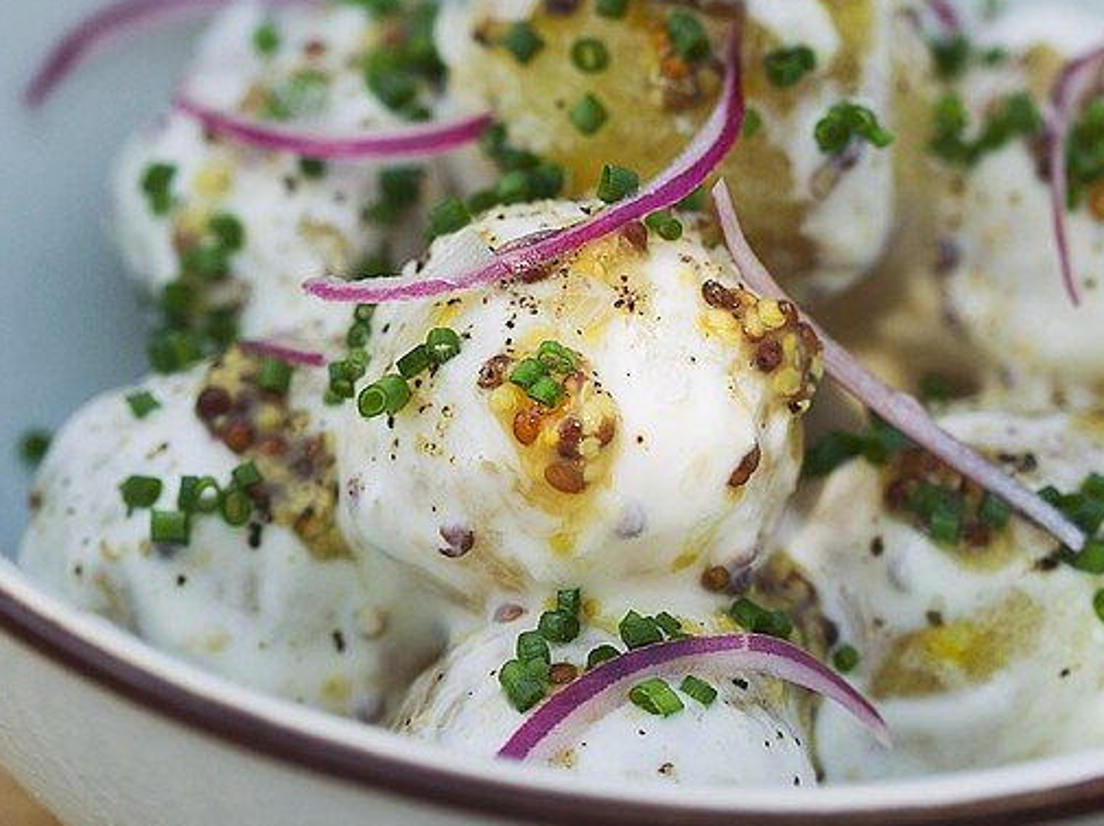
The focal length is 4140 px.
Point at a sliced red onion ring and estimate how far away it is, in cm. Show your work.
Position in the image: (582, 230)
Opposite edges: (322, 298), (746, 119)
Span in pixels = √((746 − 322)² + (298 − 119)²) = 460 px
Physical span ≈ 4.0 cm
Depth = focal length × physical span / span in pixels = 4140 × 4.0 / 460 = 36.0 cm
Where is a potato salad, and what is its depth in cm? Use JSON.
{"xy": [685, 339], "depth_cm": 34.4}
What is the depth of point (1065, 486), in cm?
37.1
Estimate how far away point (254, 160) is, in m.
0.404
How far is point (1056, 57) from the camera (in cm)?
40.3
